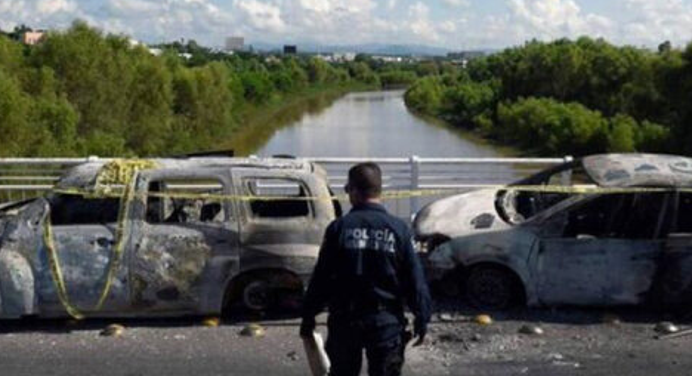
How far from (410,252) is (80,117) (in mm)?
42914

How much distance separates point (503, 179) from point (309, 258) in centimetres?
422

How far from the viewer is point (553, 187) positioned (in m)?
8.95

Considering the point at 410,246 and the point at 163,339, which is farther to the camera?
the point at 163,339

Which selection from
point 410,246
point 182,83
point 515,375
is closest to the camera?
point 410,246

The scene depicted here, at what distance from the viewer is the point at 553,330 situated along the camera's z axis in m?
8.13

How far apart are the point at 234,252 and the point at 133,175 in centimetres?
112

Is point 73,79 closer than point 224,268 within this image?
No

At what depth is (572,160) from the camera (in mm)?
9908

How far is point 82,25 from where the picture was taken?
47.8 m

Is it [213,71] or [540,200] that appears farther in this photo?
[213,71]

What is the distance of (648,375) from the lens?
22.8 ft

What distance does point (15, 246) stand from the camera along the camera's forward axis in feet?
26.6

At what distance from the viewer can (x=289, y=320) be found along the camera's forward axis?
845cm

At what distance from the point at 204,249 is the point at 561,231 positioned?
10.3 ft

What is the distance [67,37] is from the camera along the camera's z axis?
152 feet

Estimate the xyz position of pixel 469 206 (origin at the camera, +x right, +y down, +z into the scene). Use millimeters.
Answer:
(1188, 178, 9200)

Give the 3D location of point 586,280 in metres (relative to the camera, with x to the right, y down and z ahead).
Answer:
(2.14, 0.82, 8.47)

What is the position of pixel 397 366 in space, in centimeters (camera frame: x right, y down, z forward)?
(27, 93, 501)

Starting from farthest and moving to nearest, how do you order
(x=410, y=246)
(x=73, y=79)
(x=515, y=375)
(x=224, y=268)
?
1. (x=73, y=79)
2. (x=224, y=268)
3. (x=515, y=375)
4. (x=410, y=246)

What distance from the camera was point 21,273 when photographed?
8.08m

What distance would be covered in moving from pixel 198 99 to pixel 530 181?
190 feet

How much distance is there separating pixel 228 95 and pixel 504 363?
2689 inches
